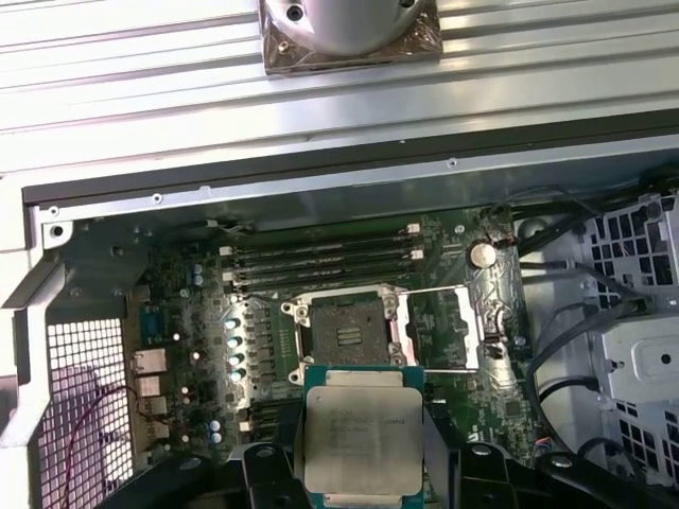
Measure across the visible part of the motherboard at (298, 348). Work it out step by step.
True size: about 30.1 cm
Edge pixels: (134, 360), (526, 333)
Size in pixels = sqrt((526 - 134)^2 + (360 - 333)^2) = 393 px
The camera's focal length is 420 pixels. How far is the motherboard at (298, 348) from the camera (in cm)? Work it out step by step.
Distance from the camera = focal length * true size / size in pixels = 420 * 30.1 / 393 = 32.2 cm
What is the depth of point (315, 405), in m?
0.16
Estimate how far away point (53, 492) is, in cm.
21.8
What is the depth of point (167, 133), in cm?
37.8
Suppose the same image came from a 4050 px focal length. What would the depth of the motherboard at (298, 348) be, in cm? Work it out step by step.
Distance from the camera = focal length * true size / size in pixels = 4050 * 30.1 / 393 = 310.2 cm
